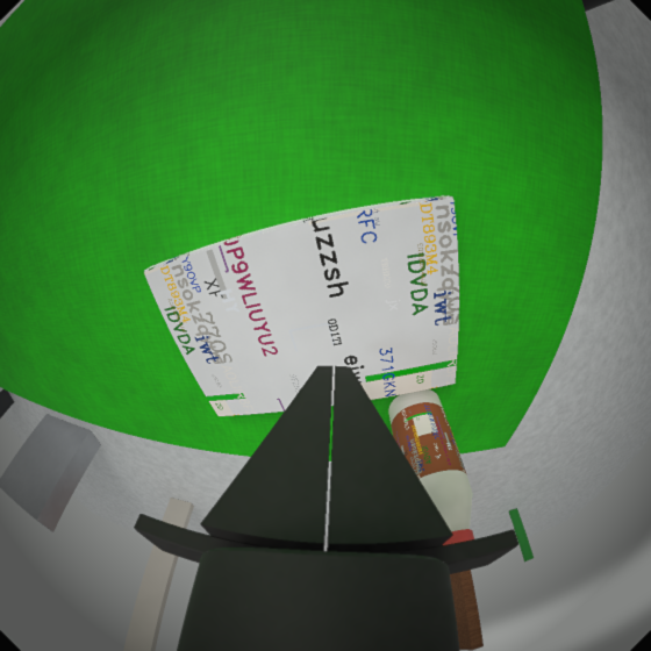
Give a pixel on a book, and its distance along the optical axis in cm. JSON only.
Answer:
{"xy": [319, 305], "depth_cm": 15.4}

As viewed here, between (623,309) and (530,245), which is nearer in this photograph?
(530,245)

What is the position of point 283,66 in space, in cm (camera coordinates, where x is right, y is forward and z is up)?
(-2.2, 9.7, 13.3)

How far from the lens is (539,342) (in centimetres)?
17.3

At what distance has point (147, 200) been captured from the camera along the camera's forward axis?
0.434 ft

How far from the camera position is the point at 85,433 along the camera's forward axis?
1.355 meters

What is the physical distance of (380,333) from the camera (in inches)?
6.38

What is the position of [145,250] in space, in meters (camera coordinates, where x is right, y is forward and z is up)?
(-0.116, 0.148, 0.048)

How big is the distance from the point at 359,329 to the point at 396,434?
0.080 metres

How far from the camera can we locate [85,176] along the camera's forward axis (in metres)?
0.119

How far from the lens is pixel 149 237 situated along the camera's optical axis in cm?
14.4

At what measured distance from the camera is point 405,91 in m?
0.102

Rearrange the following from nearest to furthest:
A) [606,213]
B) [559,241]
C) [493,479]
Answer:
[559,241] → [606,213] → [493,479]

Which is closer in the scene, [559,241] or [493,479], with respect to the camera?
[559,241]

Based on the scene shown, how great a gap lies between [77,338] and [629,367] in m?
2.371

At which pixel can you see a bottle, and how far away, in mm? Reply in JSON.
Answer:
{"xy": [434, 457], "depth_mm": 142}

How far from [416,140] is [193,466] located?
6.069ft

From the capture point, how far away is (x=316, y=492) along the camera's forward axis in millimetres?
64

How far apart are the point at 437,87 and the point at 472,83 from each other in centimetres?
2.3
